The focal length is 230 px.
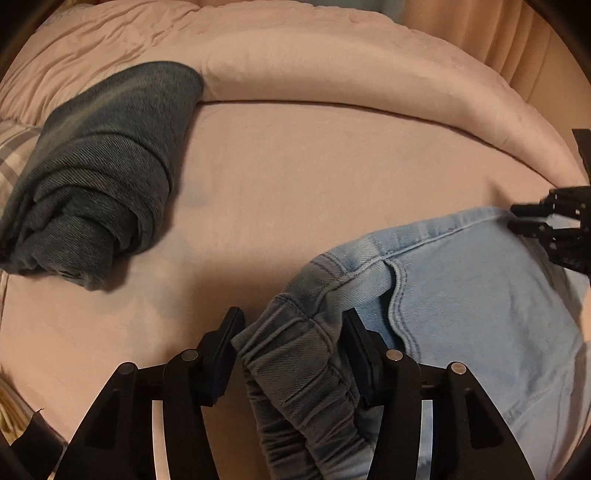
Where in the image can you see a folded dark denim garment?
[103,174]

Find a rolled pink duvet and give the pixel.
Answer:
(332, 70)

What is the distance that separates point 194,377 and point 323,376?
0.166 ft

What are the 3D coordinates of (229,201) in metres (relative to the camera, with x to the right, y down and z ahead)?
(-0.046, -0.035, 0.156)

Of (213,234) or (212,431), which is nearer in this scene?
(212,431)

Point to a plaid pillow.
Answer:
[15, 155]

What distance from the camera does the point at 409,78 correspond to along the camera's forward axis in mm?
179

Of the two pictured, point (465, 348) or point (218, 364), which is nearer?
point (218, 364)

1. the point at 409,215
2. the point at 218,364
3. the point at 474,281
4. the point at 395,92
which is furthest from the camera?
the point at 395,92

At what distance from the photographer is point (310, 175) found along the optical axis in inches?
6.71

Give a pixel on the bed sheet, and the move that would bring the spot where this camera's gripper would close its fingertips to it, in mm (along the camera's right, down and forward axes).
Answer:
(314, 177), offset (16, -91, 39)

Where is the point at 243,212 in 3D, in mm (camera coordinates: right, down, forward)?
(-35, -26, 152)

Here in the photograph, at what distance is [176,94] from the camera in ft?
0.458

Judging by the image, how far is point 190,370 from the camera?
65 mm

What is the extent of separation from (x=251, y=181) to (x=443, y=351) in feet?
0.585

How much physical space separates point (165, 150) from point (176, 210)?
0.046 metres

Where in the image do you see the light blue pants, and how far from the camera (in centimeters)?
[480, 314], 11.7 centimeters

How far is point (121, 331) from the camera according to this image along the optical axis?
109mm

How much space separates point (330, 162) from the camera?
0.588ft

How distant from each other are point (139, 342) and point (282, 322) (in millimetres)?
97

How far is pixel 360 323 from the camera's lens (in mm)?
92

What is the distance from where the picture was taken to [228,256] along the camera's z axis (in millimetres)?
137
